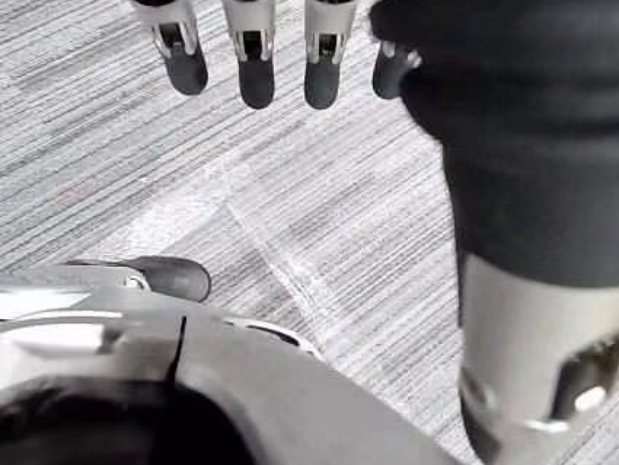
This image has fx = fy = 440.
(1) From where the camera sits, does point x=303, y=296 lie nearer than point x=474, y=328? (Y/N)
Solution: N.
(2) Please report the distance between the lens and point x=490, y=363. [mm]
Solution: 82 millimeters.
(3) Determine whether point x=439, y=247 is positioned farther from the camera than point x=407, y=69. (Y/N)
Solution: Y.
(4) For this image, determine the depth of point x=326, y=424. [mm]
Solution: 122 millimeters.
(5) Find the distance between point x=86, y=394 and the camera. [mm]
Solution: 134 millimeters.
(6) I'm wondering how far point x=490, y=363 is from point x=474, y=328. [mm]
Solution: 7 millimeters.
(7) what is distance between point x=407, y=69 and point x=86, y=394
[mm]
Solution: 160 millimeters.
